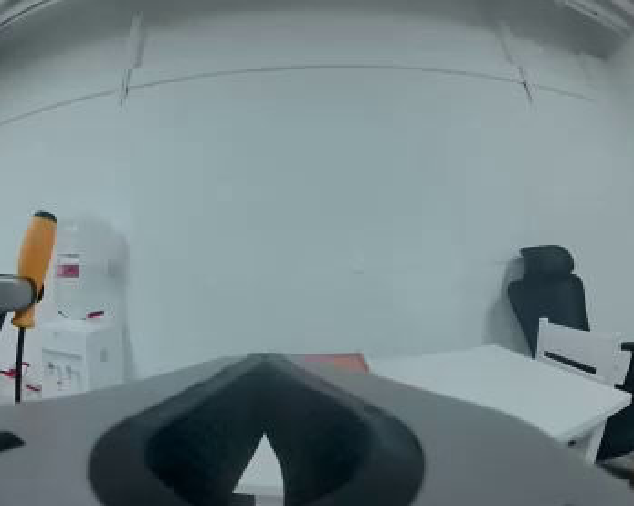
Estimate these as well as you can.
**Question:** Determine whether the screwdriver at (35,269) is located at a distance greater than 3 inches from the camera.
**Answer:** Yes.

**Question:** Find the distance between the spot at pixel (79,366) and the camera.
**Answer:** 86.4 centimetres.

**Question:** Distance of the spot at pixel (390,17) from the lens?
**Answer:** 136.2 centimetres.

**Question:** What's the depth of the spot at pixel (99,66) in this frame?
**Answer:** 118.3 centimetres.

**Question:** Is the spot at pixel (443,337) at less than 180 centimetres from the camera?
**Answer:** Yes.

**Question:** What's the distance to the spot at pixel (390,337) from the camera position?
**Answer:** 126.3 centimetres.

